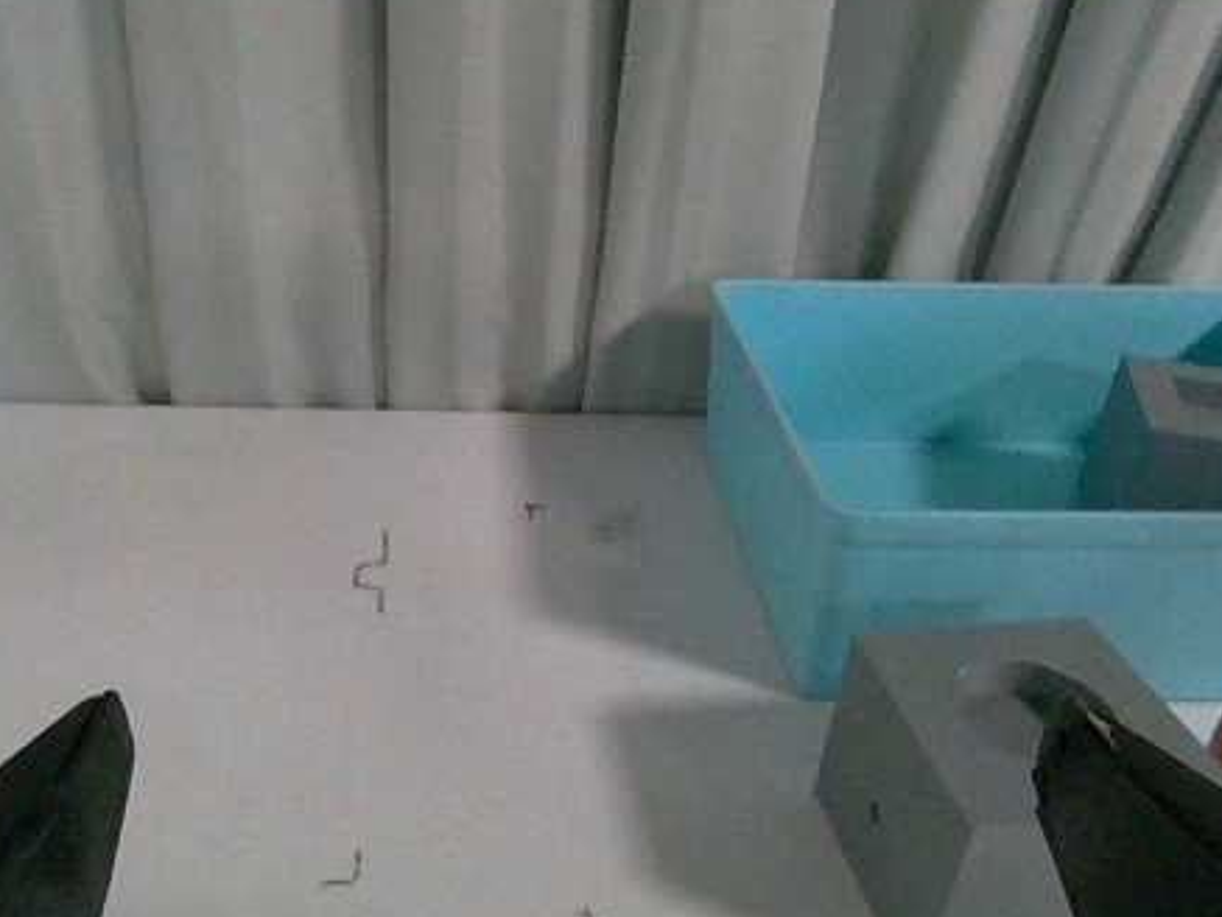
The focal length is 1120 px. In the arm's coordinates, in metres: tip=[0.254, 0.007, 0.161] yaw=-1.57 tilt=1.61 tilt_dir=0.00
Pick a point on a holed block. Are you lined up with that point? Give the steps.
Holed block: pixel (954, 809)
Going straight down, the gripper lands: below the image
Gap right in the image: about 0.142 m
Gap up in the image: about 0.160 m
Image right, in the arm's axes = (cos(yaw), sin(yaw)) = (cos(-1.57), sin(-1.57)) = (0.001, -1.000)
Image up, in the arm's axes = (-sin(yaw), cos(yaw)) = (1.000, 0.001)
Move = gap right * image right + gap up * image up = 0.142 * (0.001, -1.000) + 0.160 * (1.000, 0.001) = (0.160, -0.142) m
Goal = tip + move = (0.254, 0.007) + (0.160, -0.142) = (0.414, -0.135) m
Distance to move = sqrt(0.160^2 + (-0.142)^2) = 0.214 m
Lined up (within 0.02 m)? 0.214 >= 0.02, so no
